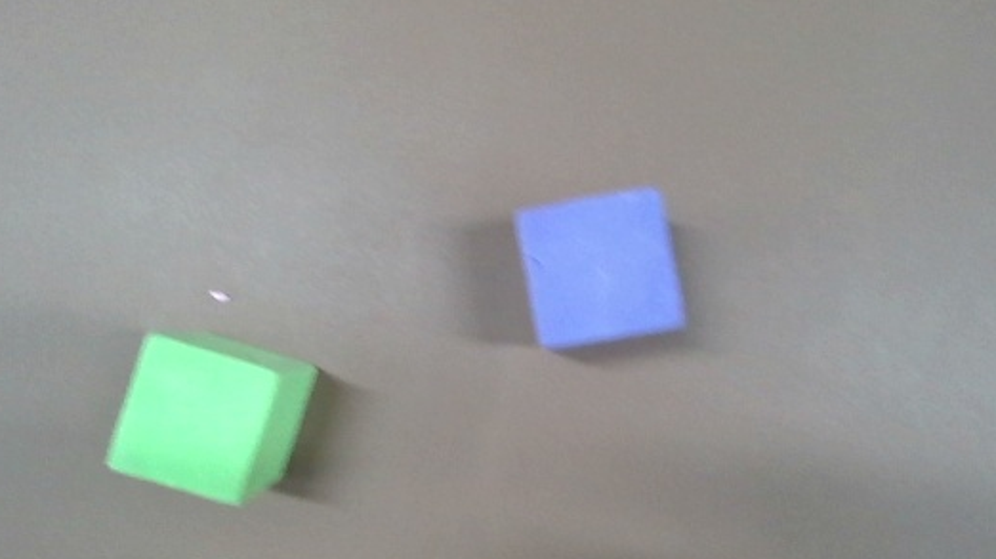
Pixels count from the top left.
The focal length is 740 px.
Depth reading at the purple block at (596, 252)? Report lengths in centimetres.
30.6
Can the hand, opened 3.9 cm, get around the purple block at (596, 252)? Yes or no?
No
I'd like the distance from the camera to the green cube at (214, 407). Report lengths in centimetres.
30.7
